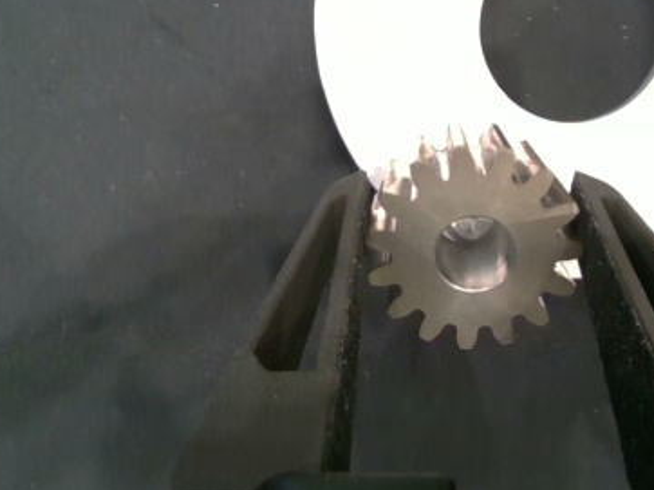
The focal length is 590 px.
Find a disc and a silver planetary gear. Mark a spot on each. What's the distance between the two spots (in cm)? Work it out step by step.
Disc: at (407, 0), depth: about 15.5 cm
Silver planetary gear: at (472, 254), depth: about 11.9 cm
Difference in the image plane: about 6.6 cm
Depth difference = 15.5 - 11.9 = 3.6 cm
Straight-line distance = sqrt(difference in the image plane^2 + depth difference^2) = sqrt(6.6^2 + 3.6^2) = 7.5 cm
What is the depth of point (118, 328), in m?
0.187
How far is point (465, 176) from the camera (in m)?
0.108
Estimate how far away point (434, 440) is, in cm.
18.8
